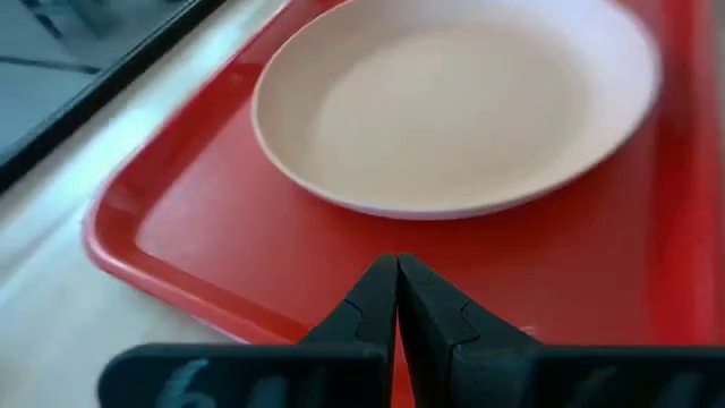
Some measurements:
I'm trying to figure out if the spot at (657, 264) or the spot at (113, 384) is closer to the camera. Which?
the spot at (113, 384)
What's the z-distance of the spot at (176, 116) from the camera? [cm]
29.1 centimeters
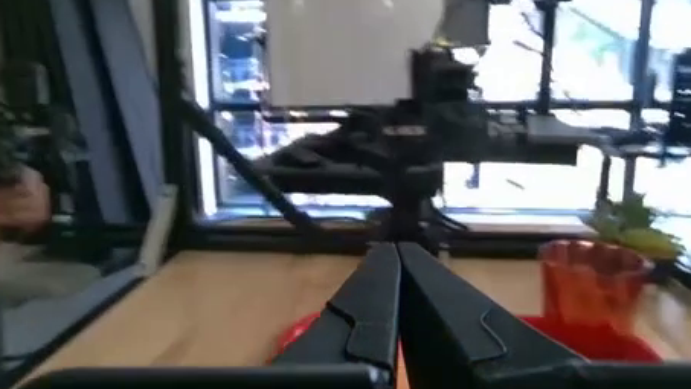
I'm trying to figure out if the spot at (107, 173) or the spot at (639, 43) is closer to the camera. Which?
the spot at (107, 173)
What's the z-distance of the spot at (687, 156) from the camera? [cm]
225.7 centimeters
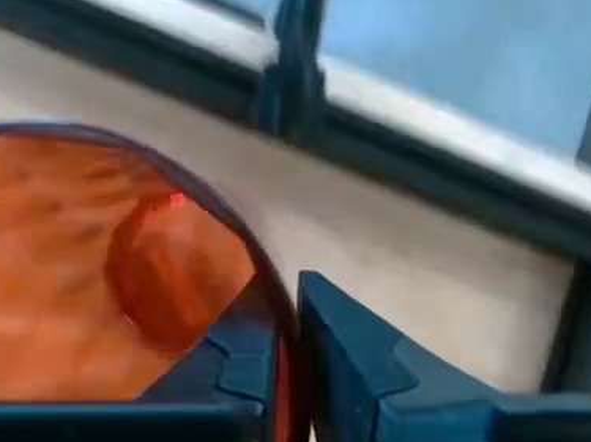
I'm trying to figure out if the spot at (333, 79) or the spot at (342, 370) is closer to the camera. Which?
the spot at (342, 370)
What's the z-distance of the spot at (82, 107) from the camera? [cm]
21.8 centimeters
